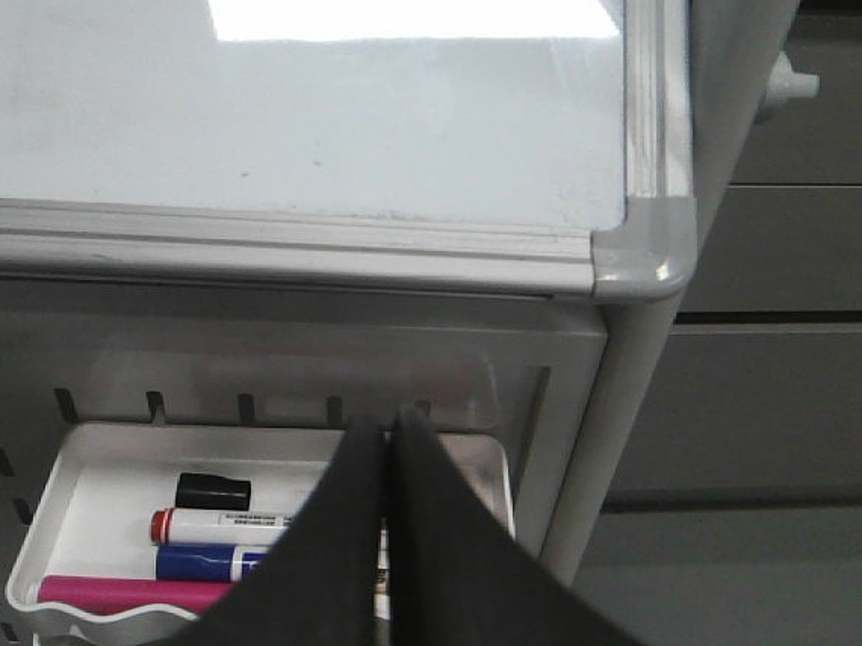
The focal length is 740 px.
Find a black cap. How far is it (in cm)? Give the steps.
Location: (215, 489)
Edge pixels: (177, 490), (250, 493)
Apparent size = √((250 - 177)² + (493 - 490)²) = 73 px
Real size ≈ 3.2 cm
Distance = focal length · real size / apparent size = 740 · 3.2 / 73 = 32.4 cm
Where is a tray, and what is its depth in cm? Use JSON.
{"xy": [88, 480], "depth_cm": 33.0}
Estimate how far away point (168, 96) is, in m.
0.228
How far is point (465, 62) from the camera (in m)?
0.236
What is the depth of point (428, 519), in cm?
8.2
